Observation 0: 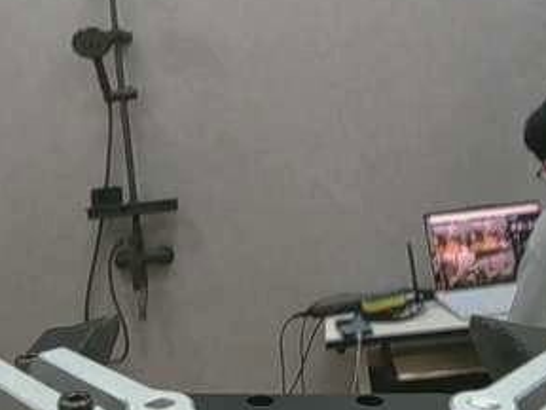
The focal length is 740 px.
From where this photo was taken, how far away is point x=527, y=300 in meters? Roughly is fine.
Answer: 1.4 meters.
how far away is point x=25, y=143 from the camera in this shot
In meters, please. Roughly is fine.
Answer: 2.4 meters.
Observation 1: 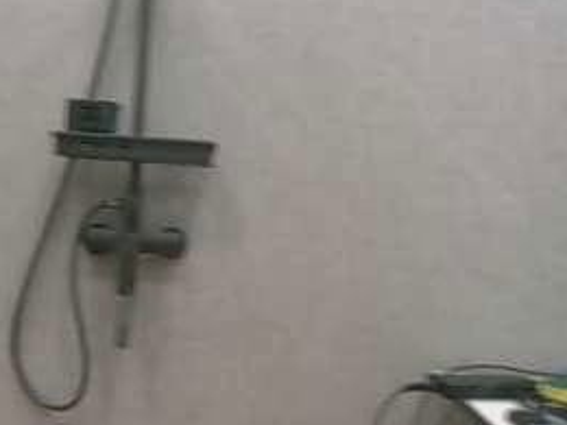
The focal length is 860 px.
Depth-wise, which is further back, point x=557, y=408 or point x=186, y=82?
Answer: Point x=186, y=82.
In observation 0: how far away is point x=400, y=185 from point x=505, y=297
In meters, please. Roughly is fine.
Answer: 0.5 meters.
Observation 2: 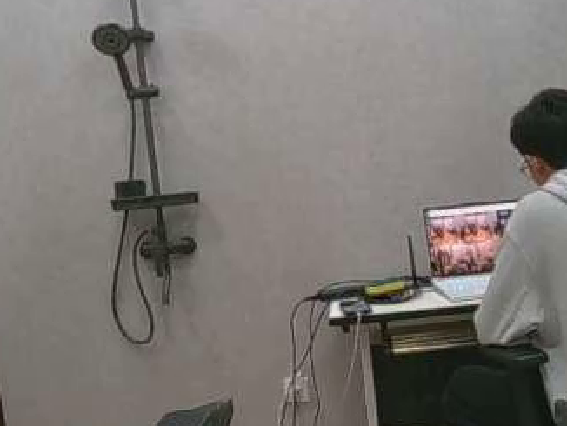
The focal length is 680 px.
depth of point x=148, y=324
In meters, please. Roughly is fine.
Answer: 2.4 meters.
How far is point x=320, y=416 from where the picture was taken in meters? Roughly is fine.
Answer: 2.4 meters.
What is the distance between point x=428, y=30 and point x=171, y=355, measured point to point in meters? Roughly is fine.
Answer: 1.4 meters.
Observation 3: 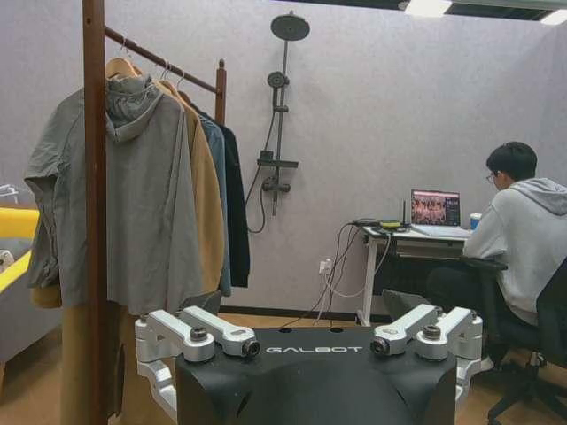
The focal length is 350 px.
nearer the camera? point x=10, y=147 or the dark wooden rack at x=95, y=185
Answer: The dark wooden rack at x=95, y=185.
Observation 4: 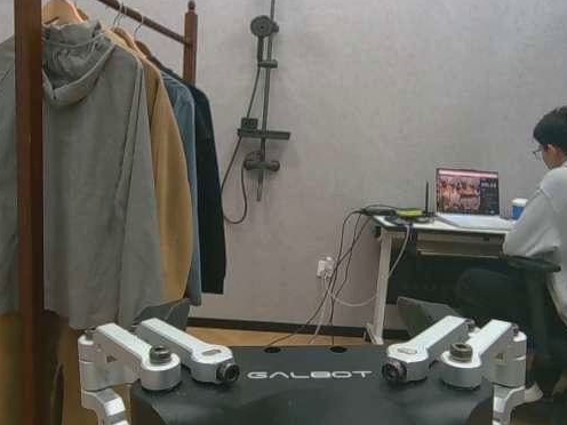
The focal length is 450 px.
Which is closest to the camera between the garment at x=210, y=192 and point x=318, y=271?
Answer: The garment at x=210, y=192.
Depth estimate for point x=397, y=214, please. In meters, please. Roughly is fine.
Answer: 2.2 meters.
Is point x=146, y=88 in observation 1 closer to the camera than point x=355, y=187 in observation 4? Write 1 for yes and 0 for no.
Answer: 1
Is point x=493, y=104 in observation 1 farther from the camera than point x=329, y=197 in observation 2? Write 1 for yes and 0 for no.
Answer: 0
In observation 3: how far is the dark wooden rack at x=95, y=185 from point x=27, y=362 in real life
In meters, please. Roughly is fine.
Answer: 1.4 meters.
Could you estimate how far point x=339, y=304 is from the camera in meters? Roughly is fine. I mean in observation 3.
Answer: 2.5 meters.
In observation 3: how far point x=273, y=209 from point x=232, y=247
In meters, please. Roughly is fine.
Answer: 1.1 meters.
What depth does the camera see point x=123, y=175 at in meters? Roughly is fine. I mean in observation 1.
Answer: 1.6 meters.
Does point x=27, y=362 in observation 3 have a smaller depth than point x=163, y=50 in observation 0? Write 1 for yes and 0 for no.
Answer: 1
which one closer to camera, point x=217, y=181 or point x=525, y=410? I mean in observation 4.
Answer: Point x=217, y=181.
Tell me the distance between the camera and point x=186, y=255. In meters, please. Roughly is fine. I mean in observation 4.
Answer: 1.1 meters.
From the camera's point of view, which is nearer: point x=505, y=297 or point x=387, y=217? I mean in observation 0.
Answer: Point x=505, y=297.
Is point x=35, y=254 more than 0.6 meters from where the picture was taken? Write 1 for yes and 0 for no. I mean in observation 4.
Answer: 1
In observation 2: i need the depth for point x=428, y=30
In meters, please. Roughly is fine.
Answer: 2.3 meters.
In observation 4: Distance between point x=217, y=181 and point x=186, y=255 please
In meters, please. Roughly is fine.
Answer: 0.3 meters.
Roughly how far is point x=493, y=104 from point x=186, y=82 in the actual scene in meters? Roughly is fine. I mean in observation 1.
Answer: 0.6 meters.
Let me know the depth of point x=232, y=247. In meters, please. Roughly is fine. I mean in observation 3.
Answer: 1.3 meters.
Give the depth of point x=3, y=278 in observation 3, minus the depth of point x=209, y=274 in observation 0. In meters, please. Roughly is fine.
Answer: -1.0 meters.
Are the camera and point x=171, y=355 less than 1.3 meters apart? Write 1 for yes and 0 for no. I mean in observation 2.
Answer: 0
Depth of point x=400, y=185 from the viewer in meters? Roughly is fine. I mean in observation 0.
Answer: 2.3 meters.
